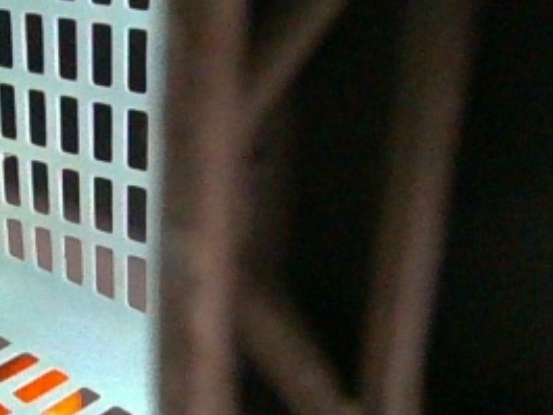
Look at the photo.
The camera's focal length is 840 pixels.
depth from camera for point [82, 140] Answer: Point [82, 140] sits about 0.283 meters away.
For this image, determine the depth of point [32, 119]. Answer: Somewhere near 0.289 meters.
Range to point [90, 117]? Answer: 0.278 meters from the camera.
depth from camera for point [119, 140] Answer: Roughly 0.278 meters.
